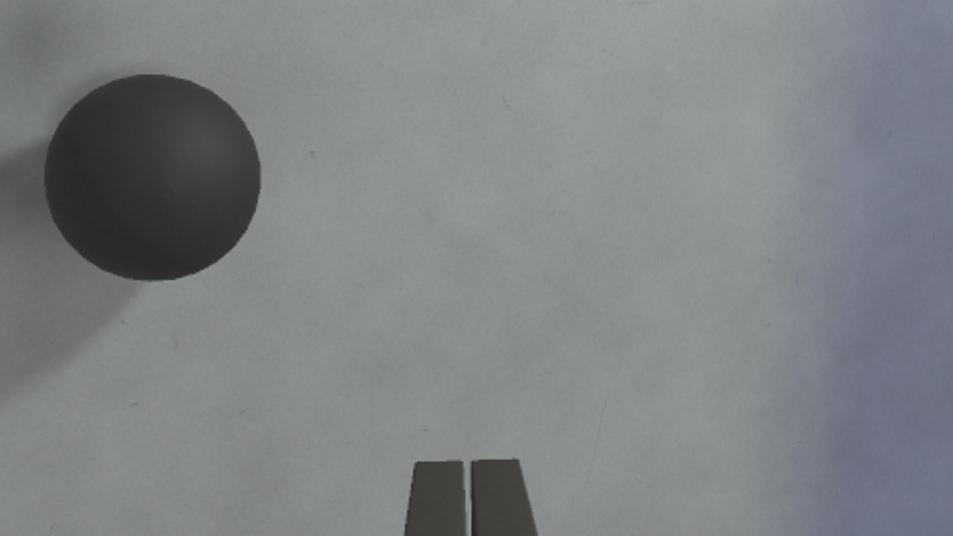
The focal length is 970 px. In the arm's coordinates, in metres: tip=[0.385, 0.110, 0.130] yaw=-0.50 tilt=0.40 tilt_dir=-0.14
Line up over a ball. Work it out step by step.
Ball: at (152, 178)
Where the gripper would land: (228, 241)
Offset right in the image ≈ -0.020 m
Offset up in the image ≈ 0.023 m
Image right, in the arm's axes = (cos(yaw), sin(yaw)) = (cos(-0.50), sin(-0.50)) = (0.878, -0.479)
Image up, in the arm's axes = (-sin(yaw), cos(yaw)) = (0.479, 0.878)
Move = offset right × image right + offset up × image up = -0.020 × (0.878, -0.479) + 0.023 × (0.479, 0.878) = (-0.007, 0.030) m
New position = tip + move = (0.385, 0.110) + (-0.007, 0.030) = (0.378, 0.140) m
Length of the move = √((-0.007)² + 0.030²) = 0.031 m
Already lined up (within 0.02 m)? 0.031 ≥ 0.02, so no
